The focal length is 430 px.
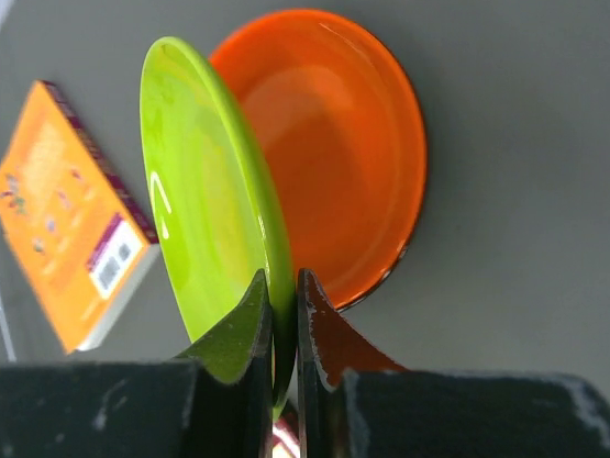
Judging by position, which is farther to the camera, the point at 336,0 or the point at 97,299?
the point at 97,299

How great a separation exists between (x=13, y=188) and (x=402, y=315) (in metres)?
0.368

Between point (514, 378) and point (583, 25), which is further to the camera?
point (583, 25)

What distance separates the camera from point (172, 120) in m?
0.202

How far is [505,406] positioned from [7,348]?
1.816ft

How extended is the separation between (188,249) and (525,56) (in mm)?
179

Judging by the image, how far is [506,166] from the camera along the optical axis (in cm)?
18.1

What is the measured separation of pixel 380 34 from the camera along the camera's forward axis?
0.206 m

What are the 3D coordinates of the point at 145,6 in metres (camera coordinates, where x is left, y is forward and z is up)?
(0.112, 0.296, 0.157)

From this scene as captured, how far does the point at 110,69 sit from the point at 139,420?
349 millimetres

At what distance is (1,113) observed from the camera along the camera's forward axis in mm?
424

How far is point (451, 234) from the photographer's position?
0.644 ft

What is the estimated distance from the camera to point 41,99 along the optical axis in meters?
0.357

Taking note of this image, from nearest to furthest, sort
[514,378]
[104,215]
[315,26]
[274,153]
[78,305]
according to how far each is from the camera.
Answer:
[514,378] → [315,26] → [274,153] → [104,215] → [78,305]

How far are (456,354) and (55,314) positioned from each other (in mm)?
316

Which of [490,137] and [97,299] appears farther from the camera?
[97,299]

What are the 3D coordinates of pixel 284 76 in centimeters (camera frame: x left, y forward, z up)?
(1.1, 22.7, 8.1)

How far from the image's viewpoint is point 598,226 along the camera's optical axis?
0.544ft

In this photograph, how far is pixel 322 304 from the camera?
0.358ft

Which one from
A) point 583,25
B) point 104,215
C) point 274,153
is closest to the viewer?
point 583,25

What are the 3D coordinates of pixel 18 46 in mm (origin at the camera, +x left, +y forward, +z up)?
(272, 397, 173)

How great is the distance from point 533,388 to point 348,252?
17.7 centimetres

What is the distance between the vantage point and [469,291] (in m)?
0.194
